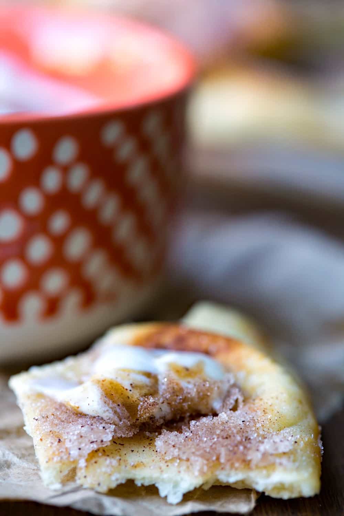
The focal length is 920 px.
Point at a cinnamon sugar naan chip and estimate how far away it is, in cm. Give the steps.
Pixel: (172, 416)
Endpoints: (17, 398), (316, 431)
Apparent size = sqrt((316 - 17)^2 + (431 - 398)^2) = 301 px
Real size ≈ 6.5 cm
Depth = focal length * real size / apparent size = 920 * 6.5 / 301 = 19.9 cm
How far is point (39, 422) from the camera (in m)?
0.197
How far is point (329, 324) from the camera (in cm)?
28.3
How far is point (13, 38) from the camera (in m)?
0.300
